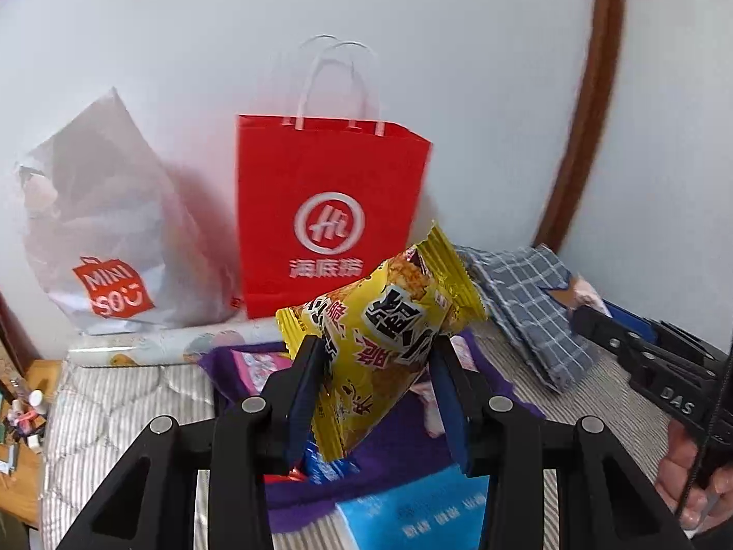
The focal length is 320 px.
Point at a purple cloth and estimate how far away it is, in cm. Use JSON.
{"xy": [397, 453], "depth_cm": 29.5}
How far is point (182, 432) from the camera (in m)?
0.066
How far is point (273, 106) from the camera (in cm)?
37.7
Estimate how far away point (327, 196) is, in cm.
36.8
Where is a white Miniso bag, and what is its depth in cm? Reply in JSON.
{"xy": [115, 247], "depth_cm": 24.6}
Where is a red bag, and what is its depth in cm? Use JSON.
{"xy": [328, 191], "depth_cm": 36.6}
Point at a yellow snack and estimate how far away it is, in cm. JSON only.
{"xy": [379, 324], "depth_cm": 10.7}
